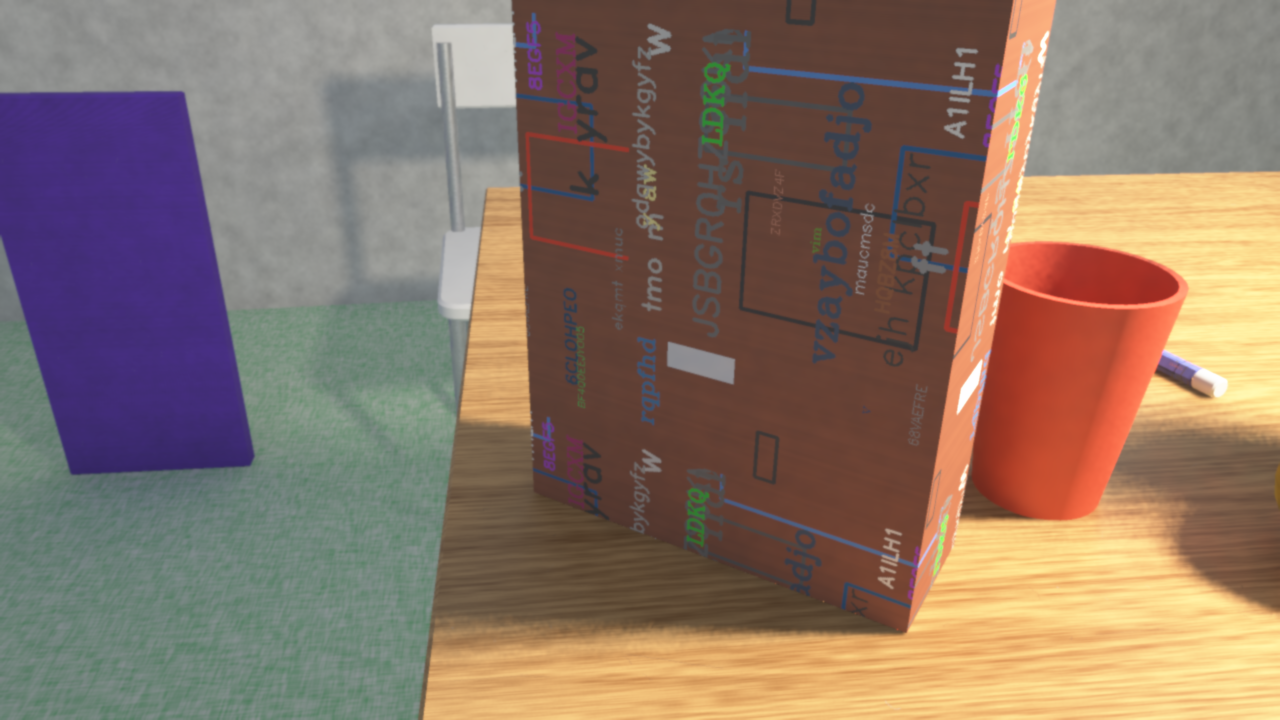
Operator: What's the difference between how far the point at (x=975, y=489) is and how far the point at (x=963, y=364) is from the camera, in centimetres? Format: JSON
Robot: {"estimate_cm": 11.0}
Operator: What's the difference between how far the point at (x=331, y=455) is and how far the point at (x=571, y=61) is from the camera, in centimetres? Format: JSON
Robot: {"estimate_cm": 170.1}
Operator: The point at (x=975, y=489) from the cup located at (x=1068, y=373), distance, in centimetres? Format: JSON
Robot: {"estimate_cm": 7.6}
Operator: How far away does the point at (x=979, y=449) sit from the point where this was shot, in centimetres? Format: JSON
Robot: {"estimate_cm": 39.6}
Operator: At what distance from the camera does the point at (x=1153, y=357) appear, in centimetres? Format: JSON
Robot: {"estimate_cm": 35.1}
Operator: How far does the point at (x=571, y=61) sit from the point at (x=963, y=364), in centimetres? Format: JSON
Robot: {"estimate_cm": 15.8}
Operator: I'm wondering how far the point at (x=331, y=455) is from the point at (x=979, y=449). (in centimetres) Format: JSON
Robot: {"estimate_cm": 180.6}
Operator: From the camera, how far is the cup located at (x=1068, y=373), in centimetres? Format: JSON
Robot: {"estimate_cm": 35.0}
